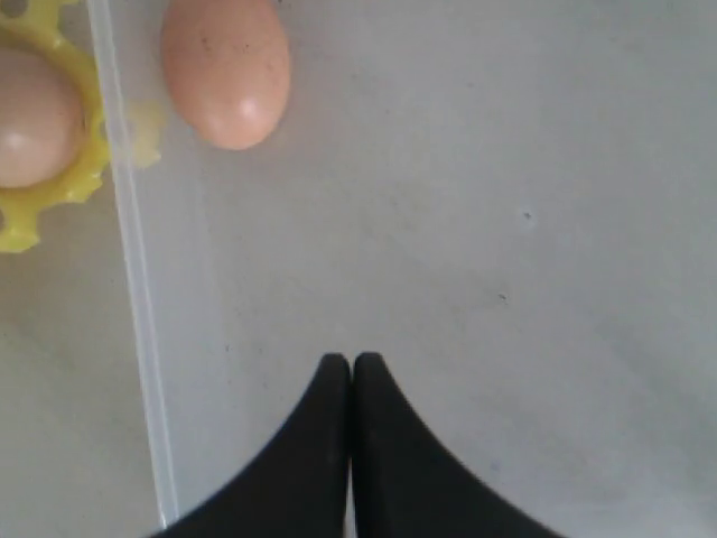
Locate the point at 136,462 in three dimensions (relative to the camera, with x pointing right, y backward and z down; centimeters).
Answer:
(-8.9, -22.6, 8.8)

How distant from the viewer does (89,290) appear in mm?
223

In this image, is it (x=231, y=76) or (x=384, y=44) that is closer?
(x=231, y=76)

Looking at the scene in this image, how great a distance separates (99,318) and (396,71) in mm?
153

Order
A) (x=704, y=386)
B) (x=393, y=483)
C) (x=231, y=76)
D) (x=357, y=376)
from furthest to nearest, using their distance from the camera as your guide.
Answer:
(x=704, y=386), (x=231, y=76), (x=357, y=376), (x=393, y=483)

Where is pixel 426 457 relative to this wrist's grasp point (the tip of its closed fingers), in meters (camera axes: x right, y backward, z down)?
(0.010, 0.042, -0.002)

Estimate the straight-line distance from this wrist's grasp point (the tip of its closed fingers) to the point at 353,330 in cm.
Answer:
9.8

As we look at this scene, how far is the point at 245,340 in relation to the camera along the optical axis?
22.1 cm

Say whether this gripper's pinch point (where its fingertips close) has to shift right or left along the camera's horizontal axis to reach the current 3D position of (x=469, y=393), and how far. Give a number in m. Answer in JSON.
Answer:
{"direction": "right", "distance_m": 0.045}

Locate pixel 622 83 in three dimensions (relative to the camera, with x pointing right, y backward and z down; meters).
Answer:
(0.100, -0.210, -0.061)

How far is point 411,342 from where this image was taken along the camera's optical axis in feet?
0.711

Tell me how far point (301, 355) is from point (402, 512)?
15.8 cm

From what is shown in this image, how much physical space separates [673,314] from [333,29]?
0.169m

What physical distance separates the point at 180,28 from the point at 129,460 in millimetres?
167

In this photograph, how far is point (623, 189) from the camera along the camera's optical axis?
21.1cm

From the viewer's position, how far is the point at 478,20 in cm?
21.1

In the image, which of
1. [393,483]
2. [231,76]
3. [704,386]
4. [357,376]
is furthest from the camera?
[704,386]

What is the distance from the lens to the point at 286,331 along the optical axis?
0.219 meters

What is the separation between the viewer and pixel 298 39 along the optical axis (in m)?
0.213

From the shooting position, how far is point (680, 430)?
21.3cm

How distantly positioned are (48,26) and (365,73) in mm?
108

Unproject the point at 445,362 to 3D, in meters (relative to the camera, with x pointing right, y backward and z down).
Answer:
(0.035, -0.216, 0.046)

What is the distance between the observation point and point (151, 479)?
22.6 cm

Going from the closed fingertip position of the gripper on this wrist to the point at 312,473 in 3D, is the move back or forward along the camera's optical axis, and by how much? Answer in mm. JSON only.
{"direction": "back", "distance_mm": 47}

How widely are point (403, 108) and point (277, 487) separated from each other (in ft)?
0.549
